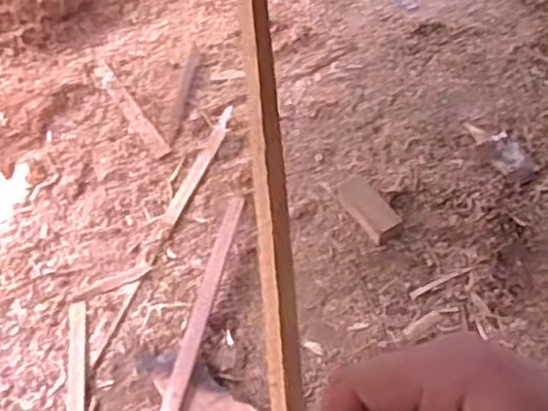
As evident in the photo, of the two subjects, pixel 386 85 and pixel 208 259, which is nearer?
pixel 208 259

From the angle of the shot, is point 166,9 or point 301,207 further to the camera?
point 166,9

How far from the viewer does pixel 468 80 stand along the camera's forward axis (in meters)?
1.164

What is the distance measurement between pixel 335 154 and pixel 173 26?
495 millimetres

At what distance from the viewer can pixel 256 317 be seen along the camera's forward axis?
0.933 m

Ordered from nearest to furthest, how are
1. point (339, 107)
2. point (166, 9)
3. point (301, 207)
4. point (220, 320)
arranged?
point (220, 320) → point (301, 207) → point (339, 107) → point (166, 9)

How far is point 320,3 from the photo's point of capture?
1375 mm

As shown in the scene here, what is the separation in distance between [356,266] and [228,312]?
183mm

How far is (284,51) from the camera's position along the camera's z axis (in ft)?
4.191

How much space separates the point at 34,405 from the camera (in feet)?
2.909

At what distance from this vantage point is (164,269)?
3.266 feet

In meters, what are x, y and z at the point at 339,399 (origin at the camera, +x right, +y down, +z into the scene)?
(0.021, 0.061, 0.218)

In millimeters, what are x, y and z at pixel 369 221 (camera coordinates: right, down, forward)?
(134, 22, 958)

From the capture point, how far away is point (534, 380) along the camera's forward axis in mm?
205

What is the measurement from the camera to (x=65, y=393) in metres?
0.893

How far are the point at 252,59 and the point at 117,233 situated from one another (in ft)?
1.413

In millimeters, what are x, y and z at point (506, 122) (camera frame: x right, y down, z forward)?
(377, -134, 1097)

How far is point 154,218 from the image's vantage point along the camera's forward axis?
1052 millimetres

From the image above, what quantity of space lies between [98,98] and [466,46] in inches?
25.93

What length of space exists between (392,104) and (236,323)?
461 mm

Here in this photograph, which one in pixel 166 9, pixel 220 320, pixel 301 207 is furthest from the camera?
pixel 166 9

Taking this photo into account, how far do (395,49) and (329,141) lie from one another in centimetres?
26.1

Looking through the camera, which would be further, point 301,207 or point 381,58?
point 381,58
